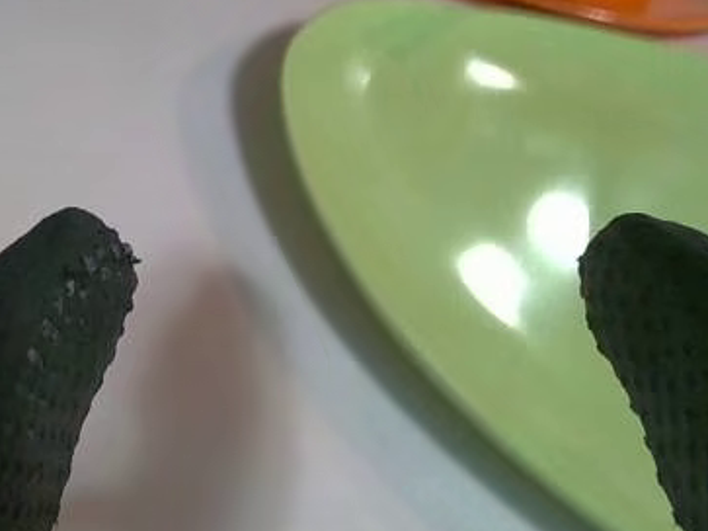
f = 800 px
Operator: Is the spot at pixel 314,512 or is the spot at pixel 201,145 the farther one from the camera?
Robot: spot at pixel 201,145
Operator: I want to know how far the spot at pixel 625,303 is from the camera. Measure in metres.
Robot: 0.098
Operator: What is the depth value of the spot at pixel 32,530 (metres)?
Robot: 0.072
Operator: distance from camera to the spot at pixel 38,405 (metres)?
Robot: 0.072
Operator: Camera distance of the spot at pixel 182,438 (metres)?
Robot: 0.153
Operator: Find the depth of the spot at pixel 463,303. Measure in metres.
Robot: 0.183
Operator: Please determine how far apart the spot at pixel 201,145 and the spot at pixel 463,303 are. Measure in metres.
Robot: 0.085
